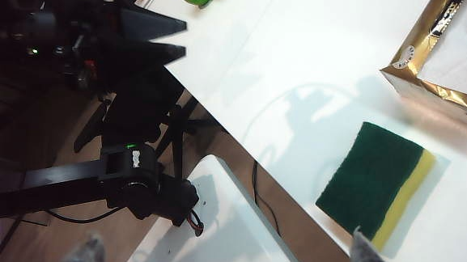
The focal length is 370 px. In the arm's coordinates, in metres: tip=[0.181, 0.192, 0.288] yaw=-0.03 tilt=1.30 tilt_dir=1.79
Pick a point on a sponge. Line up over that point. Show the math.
Sponge: pixel (367, 194)
Spot straight below the gripper: below the picture
Error right in the picture ~ -0.077 m
Error up in the picture ~ 0.110 m
Picture right, in the arm's axes = (cos(yaw), sin(yaw)) = (cos(-0.03), sin(-0.03)) = (1.000, -0.030)
Picture up, in the arm's axes = (-sin(yaw), cos(yaw)) = (0.030, 1.000)
Move = error right * picture right + error up * picture up = -0.077 * (1.000, -0.030) + 0.110 * (0.030, 1.000) = (-0.074, 0.112) m
Target = tip + move = (0.181, 0.192) + (-0.074, 0.112) = (0.107, 0.304) m
Length of the move = sqrt((-0.074)**2 + 0.112**2) = 0.134 m
Lined up to begin with (within 0.02 m)? 0.134 >= 0.02, so no
